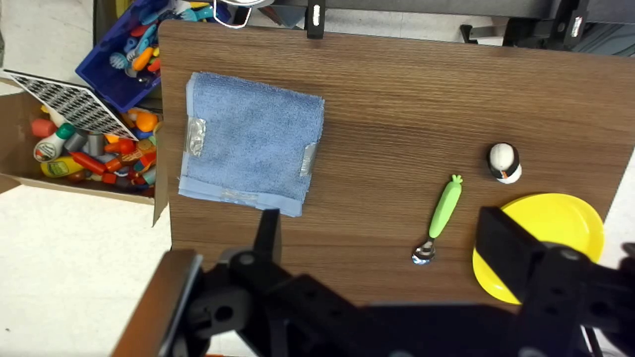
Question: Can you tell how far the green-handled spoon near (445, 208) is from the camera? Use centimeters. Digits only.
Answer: 50.8

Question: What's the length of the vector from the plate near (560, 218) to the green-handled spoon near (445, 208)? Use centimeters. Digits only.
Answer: 17.0

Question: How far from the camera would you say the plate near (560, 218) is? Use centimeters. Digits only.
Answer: 52.1

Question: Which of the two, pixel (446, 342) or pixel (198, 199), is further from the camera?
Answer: pixel (198, 199)

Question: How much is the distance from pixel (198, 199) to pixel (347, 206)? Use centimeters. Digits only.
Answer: 21.3

